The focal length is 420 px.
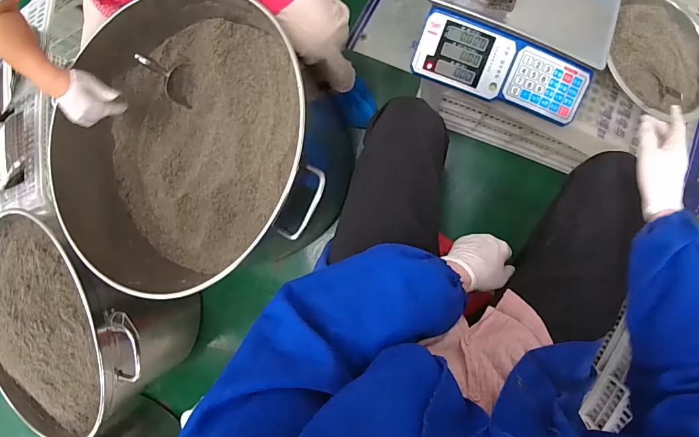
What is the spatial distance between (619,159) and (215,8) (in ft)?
2.43

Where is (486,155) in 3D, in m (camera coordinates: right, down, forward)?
(0.347, -0.164, 1.011)

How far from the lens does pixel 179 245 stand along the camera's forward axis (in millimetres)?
841

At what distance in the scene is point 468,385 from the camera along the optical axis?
1.316 feet

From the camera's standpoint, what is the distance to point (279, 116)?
76.5 cm

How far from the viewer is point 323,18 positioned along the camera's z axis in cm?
58.8

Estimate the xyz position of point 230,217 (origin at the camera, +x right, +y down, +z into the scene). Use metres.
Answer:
(-0.244, -0.003, 0.823)

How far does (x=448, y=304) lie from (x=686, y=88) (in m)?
0.60

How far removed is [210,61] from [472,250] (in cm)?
61.0

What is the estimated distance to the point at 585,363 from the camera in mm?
476

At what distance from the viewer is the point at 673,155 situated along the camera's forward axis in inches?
15.32

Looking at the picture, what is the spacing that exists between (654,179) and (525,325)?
24.7 centimetres

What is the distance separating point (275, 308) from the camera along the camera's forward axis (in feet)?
1.35

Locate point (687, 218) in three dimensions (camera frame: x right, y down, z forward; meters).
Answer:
(0.374, 0.000, 0.353)

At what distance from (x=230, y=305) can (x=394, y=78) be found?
787 mm

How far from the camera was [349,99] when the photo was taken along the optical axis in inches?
38.42

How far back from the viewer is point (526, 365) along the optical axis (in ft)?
1.38
